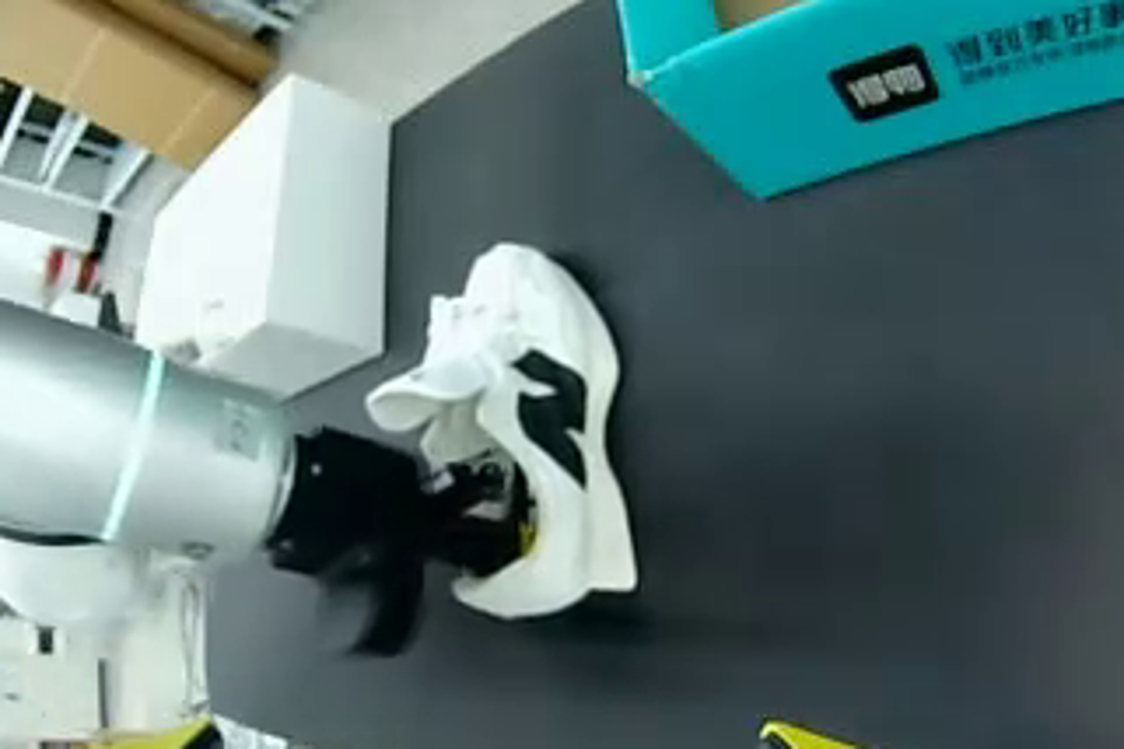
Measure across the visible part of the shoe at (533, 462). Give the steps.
True size ≈ 22.8 cm
Edges: (453, 298), (596, 590)
Size in the image = √((596 - 453)² + (590 - 298)²) = 325 px
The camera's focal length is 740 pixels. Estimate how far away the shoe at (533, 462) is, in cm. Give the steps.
Depth = focal length × true size / size in the image = 740 × 22.8 / 325 = 51.9 cm
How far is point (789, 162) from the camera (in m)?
0.417
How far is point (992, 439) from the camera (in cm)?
34.5
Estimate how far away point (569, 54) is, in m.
0.616
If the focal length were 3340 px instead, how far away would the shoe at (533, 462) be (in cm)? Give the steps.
Depth = focal length × true size / size in the image = 3340 × 22.8 / 325 = 234.3 cm
